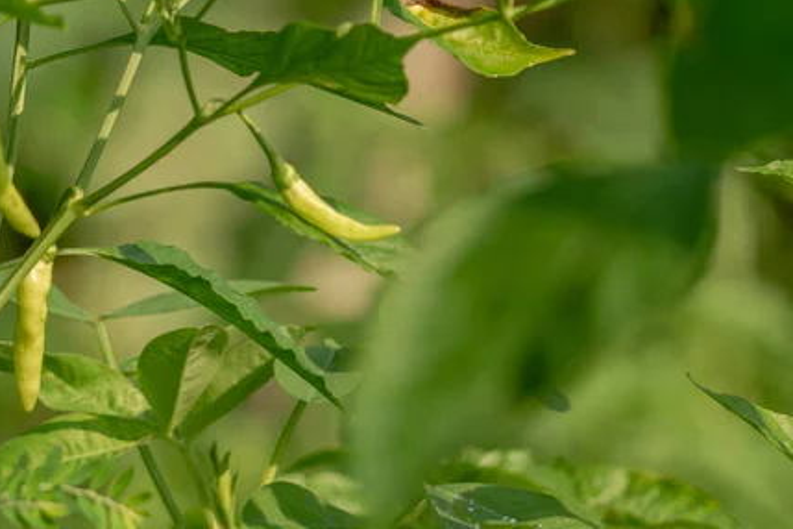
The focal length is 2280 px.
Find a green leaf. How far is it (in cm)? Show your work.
Position in the image: (542, 298)
Opposite edges: (353, 442), (708, 169)
Span in pixels = sqrt((708 - 353)**2 + (442 - 169)**2) = 448 px
True span ~ 8.1 cm
Depth = focal length * true span / span in pixels = 2280 * 8.1 / 448 = 41.2 cm
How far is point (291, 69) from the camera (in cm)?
53.9
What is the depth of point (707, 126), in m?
0.42
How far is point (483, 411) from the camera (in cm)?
40.8
